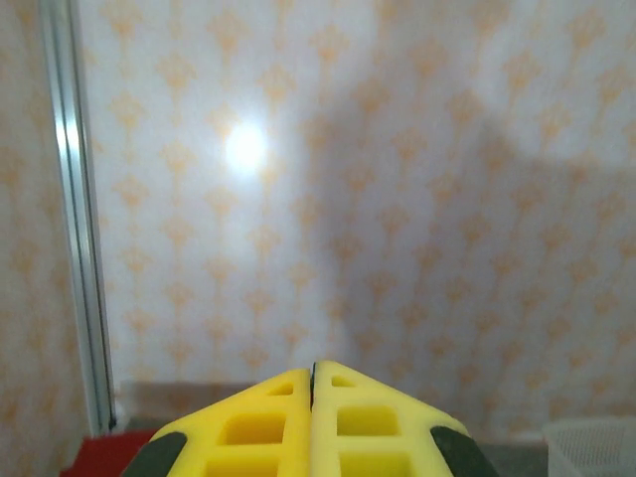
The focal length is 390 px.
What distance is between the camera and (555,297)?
71.7 cm

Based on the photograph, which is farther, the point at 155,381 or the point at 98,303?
the point at 155,381

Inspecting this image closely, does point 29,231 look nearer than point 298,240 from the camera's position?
Yes

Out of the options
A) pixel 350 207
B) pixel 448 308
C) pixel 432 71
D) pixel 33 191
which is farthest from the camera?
pixel 448 308

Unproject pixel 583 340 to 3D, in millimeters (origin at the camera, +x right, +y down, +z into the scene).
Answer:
(528, 197, 755)

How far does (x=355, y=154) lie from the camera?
610 millimetres

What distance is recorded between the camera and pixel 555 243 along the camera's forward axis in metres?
0.68

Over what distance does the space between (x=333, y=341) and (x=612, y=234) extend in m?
0.53

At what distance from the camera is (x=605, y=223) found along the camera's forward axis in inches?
26.01

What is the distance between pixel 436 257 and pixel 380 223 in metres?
0.12

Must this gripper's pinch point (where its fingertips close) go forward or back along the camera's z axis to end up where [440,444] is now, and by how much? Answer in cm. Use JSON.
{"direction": "back", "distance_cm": 3.5}

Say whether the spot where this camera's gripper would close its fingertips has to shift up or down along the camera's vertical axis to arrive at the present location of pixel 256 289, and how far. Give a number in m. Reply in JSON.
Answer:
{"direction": "down", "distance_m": 0.055}

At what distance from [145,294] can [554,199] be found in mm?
720

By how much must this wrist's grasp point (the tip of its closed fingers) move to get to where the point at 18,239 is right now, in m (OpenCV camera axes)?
(-0.376, -0.034, 0.398)

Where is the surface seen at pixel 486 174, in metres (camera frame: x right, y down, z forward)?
(0.279, -0.105, 0.626)

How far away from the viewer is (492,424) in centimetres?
82.9

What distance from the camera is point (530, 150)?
0.61m

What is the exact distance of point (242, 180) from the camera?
24.47 inches

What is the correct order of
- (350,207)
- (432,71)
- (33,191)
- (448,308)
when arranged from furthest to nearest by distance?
(448,308) > (350,207) > (432,71) > (33,191)

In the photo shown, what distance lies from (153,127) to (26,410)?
44.8 centimetres

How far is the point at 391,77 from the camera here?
0.57 m

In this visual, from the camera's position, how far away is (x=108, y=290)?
69.0 centimetres

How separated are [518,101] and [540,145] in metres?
0.08

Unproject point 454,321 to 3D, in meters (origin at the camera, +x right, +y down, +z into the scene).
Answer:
(0.266, 0.154, 0.732)

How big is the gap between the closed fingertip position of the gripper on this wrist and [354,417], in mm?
22

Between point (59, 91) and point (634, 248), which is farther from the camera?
point (634, 248)

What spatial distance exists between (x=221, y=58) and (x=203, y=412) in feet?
1.88
